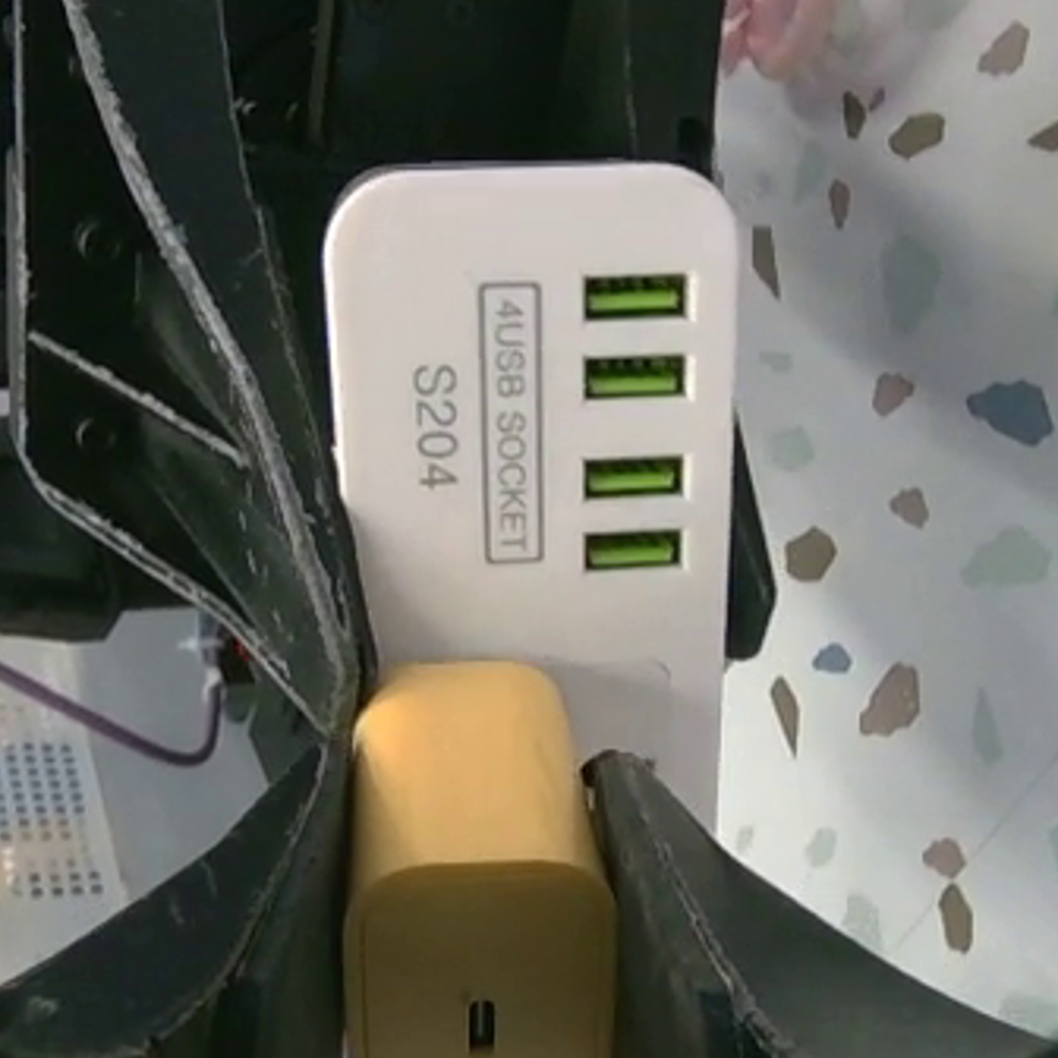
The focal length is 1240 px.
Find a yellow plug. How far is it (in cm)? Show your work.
Position in the image: (480, 927)
Endpoints: (347, 917), (612, 917)
Apparent size = 612 - 347 = 265 px
Real size ≈ 2.5 cm
Depth = focal length * real size / apparent size = 1240 * 2.5 / 265 = 11.7 cm
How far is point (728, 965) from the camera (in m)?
0.084
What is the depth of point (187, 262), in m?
0.151
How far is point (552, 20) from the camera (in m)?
0.195
